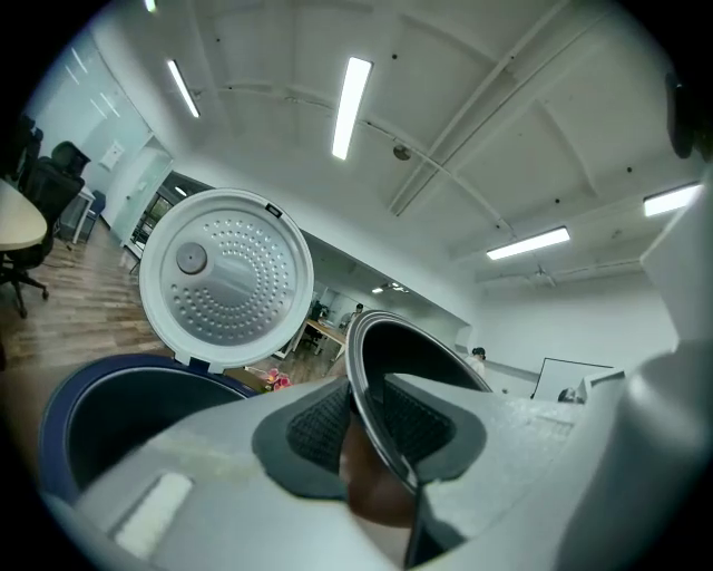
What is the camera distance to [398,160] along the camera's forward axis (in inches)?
84.93

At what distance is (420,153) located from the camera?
1444 millimetres

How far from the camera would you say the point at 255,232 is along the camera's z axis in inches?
8.95

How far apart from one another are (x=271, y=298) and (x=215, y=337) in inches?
4.23

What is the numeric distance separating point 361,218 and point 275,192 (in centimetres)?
170.1

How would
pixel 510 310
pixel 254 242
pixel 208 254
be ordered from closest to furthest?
pixel 208 254 < pixel 254 242 < pixel 510 310

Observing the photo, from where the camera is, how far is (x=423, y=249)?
127.63 inches

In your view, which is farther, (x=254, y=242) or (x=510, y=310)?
(x=510, y=310)

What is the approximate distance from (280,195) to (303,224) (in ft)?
2.544

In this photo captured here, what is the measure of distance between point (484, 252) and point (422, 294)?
1406 mm

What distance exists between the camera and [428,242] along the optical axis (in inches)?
128.86

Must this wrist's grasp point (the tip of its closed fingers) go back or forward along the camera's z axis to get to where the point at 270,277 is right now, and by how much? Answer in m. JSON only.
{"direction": "forward", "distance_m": 0.143}

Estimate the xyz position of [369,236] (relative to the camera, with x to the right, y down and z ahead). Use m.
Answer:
(0.116, -1.013, 3.009)

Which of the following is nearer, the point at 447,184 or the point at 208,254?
the point at 208,254

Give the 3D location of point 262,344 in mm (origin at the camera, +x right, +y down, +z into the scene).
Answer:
(-167, 87, 247)

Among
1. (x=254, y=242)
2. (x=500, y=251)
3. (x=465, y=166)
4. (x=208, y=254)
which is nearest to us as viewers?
(x=208, y=254)

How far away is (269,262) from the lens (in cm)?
24.8

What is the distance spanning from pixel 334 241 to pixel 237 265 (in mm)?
2783

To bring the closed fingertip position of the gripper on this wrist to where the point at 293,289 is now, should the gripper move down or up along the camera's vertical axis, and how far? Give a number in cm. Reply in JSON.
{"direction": "up", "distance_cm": 5.7}

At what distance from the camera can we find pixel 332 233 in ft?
9.362

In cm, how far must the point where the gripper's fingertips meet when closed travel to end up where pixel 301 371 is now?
279.4

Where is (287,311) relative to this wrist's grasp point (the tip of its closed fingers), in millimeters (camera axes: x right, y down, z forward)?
(-139, -19, 167)

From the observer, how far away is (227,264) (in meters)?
0.206

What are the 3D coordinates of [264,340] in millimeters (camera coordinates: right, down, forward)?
(-164, 82, 251)

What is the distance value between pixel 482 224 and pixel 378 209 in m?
1.916

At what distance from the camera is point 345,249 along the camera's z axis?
9.460ft

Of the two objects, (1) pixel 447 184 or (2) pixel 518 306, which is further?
(2) pixel 518 306
